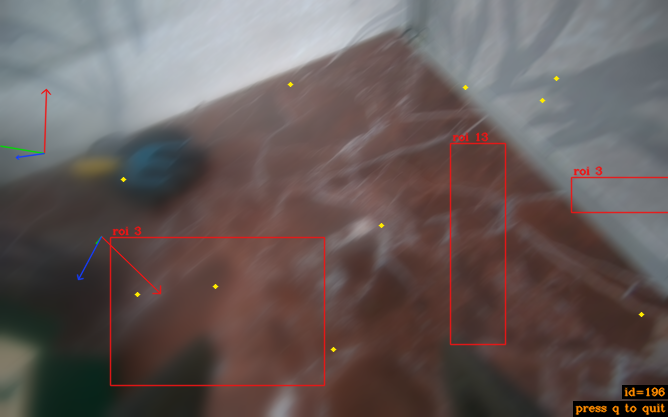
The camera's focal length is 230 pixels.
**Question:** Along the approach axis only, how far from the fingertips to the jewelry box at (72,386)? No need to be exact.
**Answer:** About 5 cm along the axis.

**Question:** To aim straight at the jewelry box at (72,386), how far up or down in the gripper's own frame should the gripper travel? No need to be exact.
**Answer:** Just 12 cm down.

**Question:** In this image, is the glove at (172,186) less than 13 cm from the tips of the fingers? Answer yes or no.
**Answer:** No

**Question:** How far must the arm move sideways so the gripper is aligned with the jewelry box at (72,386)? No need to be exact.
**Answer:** Something like 21 cm left.

